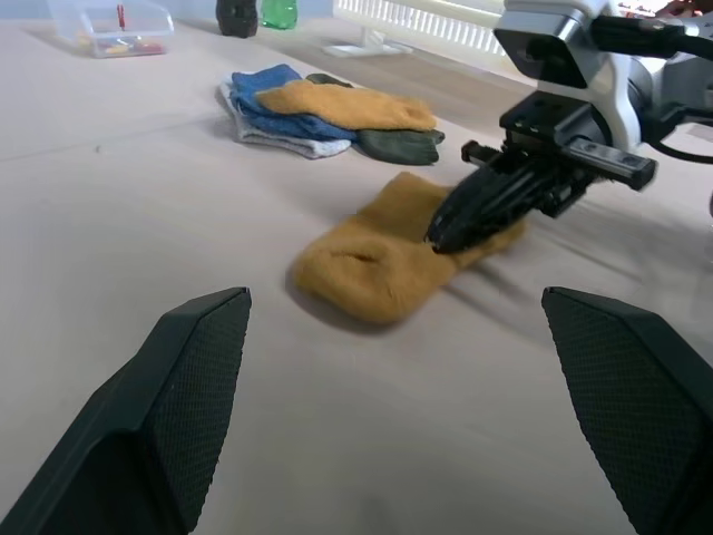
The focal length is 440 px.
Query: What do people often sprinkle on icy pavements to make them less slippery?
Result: Salt or grit
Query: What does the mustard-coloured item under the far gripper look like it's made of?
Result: Soft knitted fabric
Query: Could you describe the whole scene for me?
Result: On a pale table, a white and black robot arm reaches down to a folded mustard-yellow cloth item, with a pile of blue, mustard, dark green and pale grey ones behind it. Farther back are a clear plastic container, a dark object, something green and a white ribbed object. The dark jaws of a second gripper frame the view from both sides.
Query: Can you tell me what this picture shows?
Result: A robot gripper is touching a folded mustard-yellow piece of clothing on a pale tabletop, seen from between another gripper's dark jaws.
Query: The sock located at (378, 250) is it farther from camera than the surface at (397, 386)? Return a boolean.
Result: True
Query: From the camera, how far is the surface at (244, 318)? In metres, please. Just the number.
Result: 0.100
